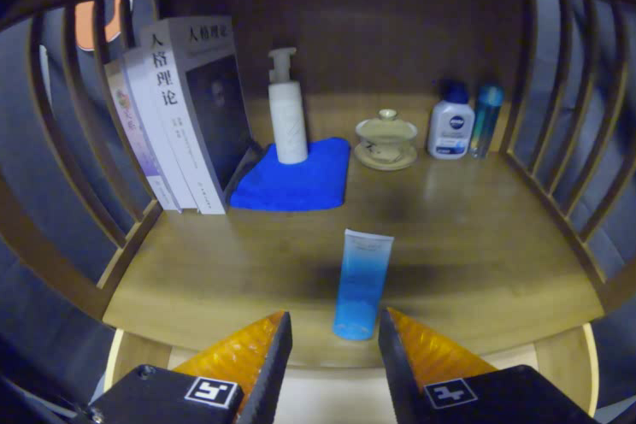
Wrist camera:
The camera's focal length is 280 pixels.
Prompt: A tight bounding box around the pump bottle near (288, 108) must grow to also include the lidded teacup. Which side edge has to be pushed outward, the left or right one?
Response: Right

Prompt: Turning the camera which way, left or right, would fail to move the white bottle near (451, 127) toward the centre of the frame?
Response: Left

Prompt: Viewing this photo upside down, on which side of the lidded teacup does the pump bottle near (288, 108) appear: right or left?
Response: Right

